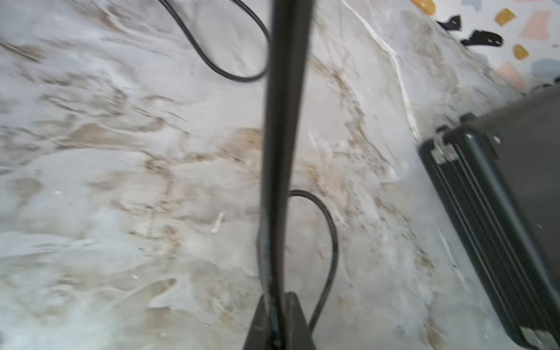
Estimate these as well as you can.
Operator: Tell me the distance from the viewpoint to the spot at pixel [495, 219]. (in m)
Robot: Roughly 0.227 m.
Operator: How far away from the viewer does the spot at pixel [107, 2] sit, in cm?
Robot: I'd estimate 21.3 cm.
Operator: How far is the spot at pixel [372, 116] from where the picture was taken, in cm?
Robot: Its depth is about 27.3 cm.
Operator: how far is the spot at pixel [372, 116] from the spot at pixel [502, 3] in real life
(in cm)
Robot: Just about 28.6 cm.
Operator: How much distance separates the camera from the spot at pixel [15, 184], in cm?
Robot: Somewhere near 16.2 cm.
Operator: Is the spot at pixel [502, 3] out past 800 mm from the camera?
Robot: no
